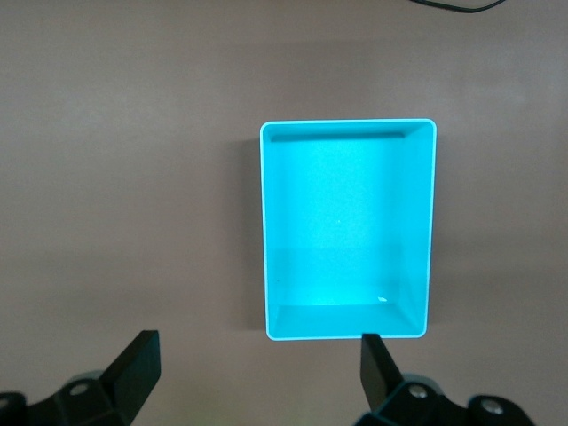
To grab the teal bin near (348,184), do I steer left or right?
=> Right.
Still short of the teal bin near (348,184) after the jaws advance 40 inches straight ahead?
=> No.
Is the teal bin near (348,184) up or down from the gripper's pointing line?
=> Up.
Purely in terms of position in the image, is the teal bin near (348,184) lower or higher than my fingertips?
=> Higher.
